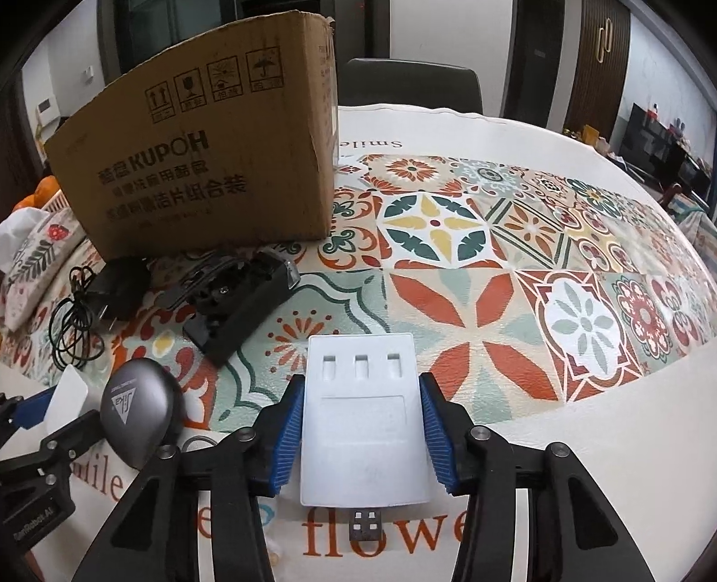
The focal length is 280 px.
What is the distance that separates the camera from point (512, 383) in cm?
12.1

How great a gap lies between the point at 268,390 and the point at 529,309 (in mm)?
157

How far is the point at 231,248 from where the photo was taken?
0.631 ft

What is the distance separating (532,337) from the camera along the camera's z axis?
13.7 centimetres

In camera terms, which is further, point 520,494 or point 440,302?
point 440,302

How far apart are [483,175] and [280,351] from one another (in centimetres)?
27.0

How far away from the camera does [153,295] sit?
167 mm

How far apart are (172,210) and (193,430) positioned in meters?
0.144

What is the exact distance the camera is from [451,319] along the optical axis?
14.7 cm

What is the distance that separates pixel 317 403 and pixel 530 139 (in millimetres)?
572

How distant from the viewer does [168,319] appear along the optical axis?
0.501 ft

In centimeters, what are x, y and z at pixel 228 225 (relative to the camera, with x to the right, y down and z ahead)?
(-9.0, -4.7, 17.5)

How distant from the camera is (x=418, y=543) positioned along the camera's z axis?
3.00 inches

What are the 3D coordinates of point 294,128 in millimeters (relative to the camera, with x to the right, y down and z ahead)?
(-33, -86, 126)

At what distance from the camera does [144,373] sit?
0.100m

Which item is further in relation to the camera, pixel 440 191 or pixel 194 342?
pixel 440 191

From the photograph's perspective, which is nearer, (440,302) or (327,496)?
(327,496)

